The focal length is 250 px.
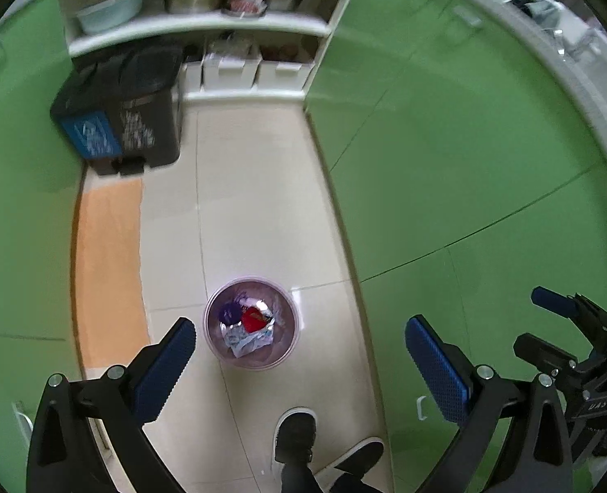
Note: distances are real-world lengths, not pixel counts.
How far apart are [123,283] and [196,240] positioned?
0.277 metres

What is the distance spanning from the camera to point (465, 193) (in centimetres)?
37.1

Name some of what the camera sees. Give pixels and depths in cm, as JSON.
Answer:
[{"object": "red pouch", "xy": [252, 319], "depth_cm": 63.6}, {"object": "bin", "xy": [286, 352], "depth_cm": 51.3}]

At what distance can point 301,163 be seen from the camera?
0.916m

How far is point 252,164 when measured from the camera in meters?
0.857

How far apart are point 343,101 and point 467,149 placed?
0.475m

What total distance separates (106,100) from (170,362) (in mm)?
688

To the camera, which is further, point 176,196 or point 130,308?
point 176,196

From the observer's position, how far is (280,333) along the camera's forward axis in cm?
62.4

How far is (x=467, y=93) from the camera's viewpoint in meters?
0.303

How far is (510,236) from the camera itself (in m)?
0.292

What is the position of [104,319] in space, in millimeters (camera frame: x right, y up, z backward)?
(-600, -221, -559)

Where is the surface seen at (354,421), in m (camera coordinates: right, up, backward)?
(0.170, -0.572, -0.670)

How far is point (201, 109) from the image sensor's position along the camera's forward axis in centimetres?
86.6

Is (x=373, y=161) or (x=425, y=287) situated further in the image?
(x=373, y=161)

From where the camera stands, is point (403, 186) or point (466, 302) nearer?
point (466, 302)

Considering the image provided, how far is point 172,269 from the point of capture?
676mm

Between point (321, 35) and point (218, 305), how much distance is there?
0.944 meters
